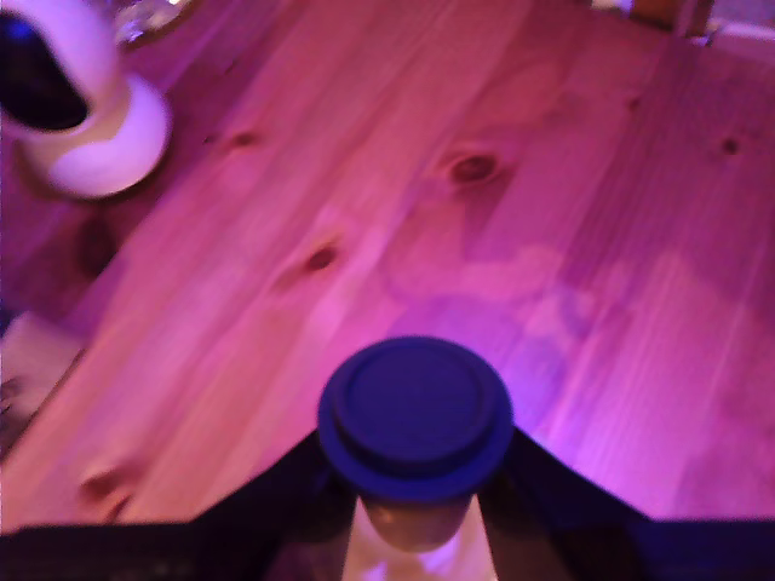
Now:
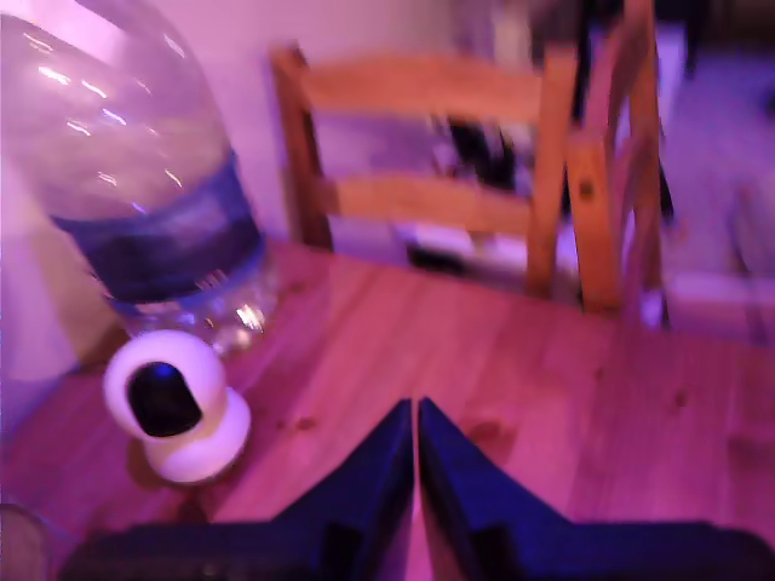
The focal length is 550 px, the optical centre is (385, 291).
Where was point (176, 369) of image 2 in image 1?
[34, 27]
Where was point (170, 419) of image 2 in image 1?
[42, 103]
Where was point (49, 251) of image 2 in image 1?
out of view
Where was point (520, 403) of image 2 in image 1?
[524, 136]
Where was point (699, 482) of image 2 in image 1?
[729, 246]
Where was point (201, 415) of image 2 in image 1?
[89, 107]
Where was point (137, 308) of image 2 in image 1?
out of view
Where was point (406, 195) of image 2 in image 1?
out of view
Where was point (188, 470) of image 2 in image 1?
[86, 179]
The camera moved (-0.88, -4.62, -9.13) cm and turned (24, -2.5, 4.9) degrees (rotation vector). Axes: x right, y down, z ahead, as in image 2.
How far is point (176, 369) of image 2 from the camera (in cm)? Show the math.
Match in image 1: (34, 27)
Lens distortion: small
With the camera's turn undone = (34, 27) rotated by (-24, 2.5, -4.9) degrees = (86, 304)
Parallax in x = 86 − 176 = -90 px
Pixels from centre = 86 − 385 = -299 px
Depth = (focal length × move right − pixels from centre × move ahead) / parallax = (550 × (-0.88) − (-299) × (-9.13)) / (-90) = (-484 − 2729.87) / (-90) = -3213.87 / (-90) = 35.7 cm
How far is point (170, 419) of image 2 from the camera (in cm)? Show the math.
Match in image 1: (42, 103)
Lens distortion: small
With the camera's turn undone = (42, 103) rotated by (-24, 2.5, -4.9) degrees = (83, 369)
Parallax in x = 83 − 170 = -87 px
Pixels from centre = 83 − 385 = -302 px
Depth = (focal length × move right − pixels from centre × move ahead) / parallax = (550 × (-0.88) − (-302) × (-9.13)) / (-87) = (-484 − 2757.26) / (-87) = -3241.26 / (-87) = 37.3 cm
